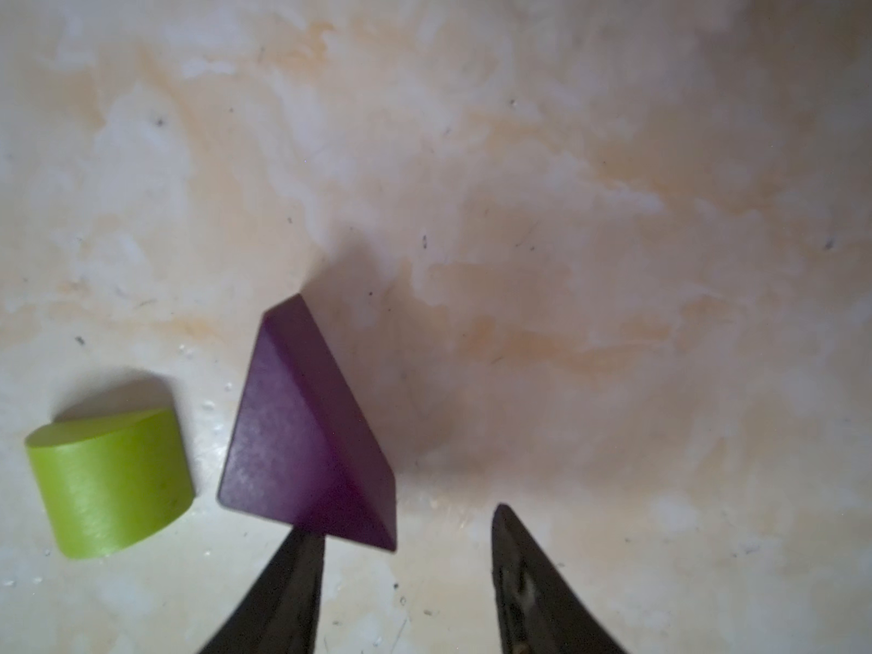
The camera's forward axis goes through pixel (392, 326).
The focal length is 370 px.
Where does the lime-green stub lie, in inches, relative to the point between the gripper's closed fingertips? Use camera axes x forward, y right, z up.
(-0.1, -2.9, 0.5)
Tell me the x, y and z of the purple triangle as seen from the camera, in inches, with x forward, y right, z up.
(3.2, -0.8, -1.0)
